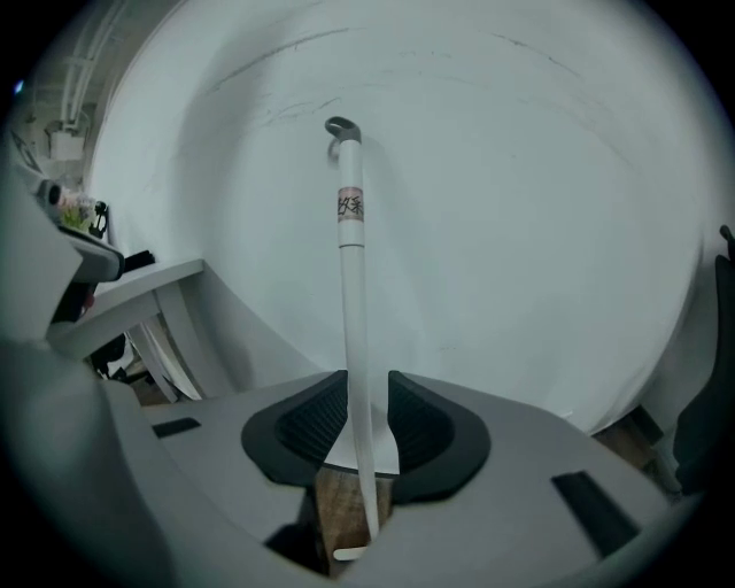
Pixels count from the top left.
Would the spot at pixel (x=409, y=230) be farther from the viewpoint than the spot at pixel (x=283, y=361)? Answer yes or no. no
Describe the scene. A wide fisheye view shows a gripper with black-edged jaws around a long, slim stick with a curved grey end, in front of a pale, scuffed surface. Part of a table and some clutter are on the left, and a dark object is at the right edge.
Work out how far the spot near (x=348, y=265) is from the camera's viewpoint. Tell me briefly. 13.0cm, roughly.
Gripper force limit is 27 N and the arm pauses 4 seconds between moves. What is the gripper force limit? 27 N
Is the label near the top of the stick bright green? No, the label is pinkish with dark characters on it.
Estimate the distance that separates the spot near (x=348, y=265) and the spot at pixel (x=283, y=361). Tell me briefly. Around 23.6cm, point to point.
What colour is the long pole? White with a grey tip
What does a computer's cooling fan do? It moves air to carry heat away from the computer's parts.
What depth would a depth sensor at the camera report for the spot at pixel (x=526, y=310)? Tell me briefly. Maybe 16.8cm.
